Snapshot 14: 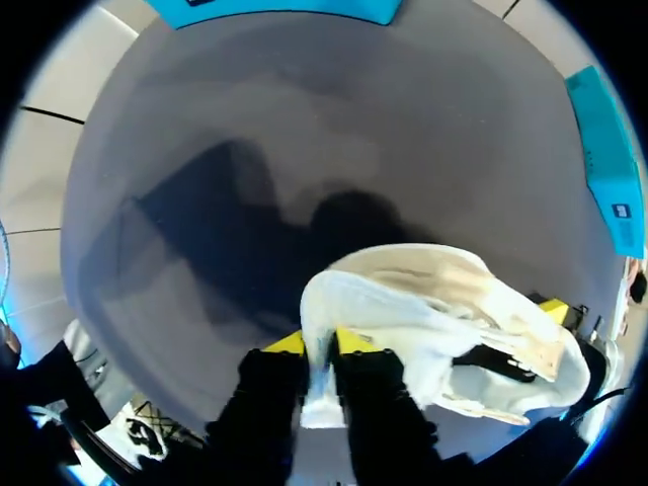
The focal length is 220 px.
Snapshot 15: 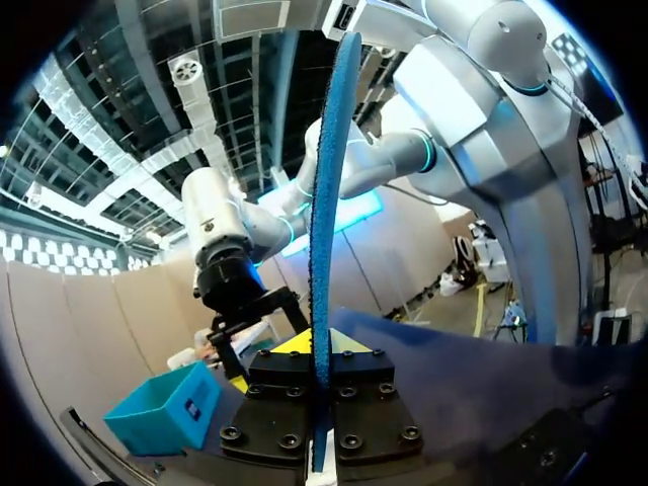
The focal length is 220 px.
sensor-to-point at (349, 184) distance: 16 inches
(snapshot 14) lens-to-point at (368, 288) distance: 4 inches
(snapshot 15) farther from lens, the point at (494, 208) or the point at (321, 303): the point at (494, 208)
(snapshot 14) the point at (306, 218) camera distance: 6 inches
